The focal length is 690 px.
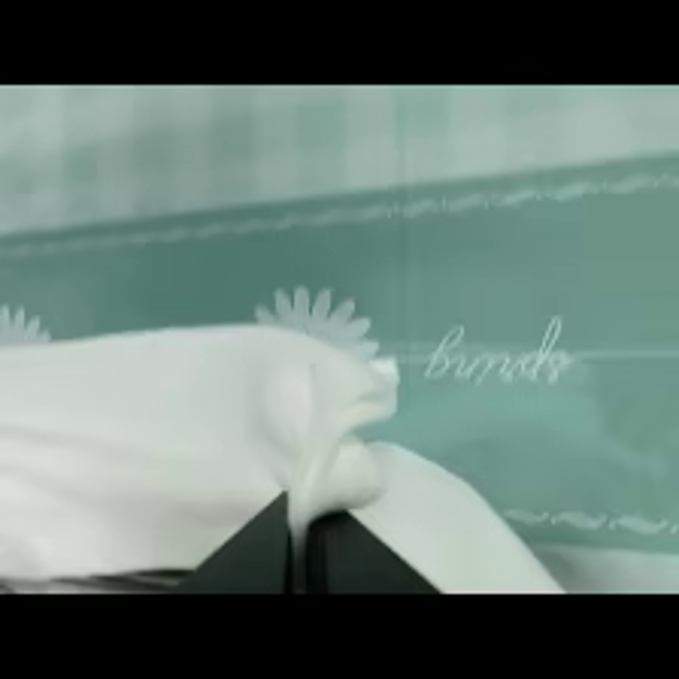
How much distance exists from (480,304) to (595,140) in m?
0.131

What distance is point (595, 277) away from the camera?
46.0 cm

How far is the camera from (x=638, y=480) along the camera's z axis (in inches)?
17.45

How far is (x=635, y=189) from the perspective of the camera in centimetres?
45.5

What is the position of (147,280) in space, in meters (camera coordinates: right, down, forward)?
(-0.129, -0.086, 0.606)

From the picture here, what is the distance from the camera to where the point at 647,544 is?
0.440 m

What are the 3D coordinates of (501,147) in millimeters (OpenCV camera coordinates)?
(147, -164, 494)

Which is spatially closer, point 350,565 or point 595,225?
point 350,565

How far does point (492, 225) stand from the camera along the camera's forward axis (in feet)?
1.610

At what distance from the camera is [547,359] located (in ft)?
1.538

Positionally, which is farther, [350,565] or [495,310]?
[495,310]

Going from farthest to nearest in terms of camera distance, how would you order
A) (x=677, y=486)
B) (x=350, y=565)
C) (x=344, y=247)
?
(x=344, y=247), (x=677, y=486), (x=350, y=565)

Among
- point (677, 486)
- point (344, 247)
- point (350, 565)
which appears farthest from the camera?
point (344, 247)

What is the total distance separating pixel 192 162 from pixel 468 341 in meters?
0.282

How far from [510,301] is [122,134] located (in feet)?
1.221

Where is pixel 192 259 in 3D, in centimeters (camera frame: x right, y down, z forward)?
(-8.6, -10.1, 58.9)

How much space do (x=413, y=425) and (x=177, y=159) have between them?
0.306m

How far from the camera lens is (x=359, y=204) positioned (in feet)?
1.750

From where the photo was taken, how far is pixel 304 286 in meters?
0.546

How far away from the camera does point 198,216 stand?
58.9 cm

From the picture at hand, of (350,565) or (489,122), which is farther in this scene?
(489,122)

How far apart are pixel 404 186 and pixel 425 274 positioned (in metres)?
0.070
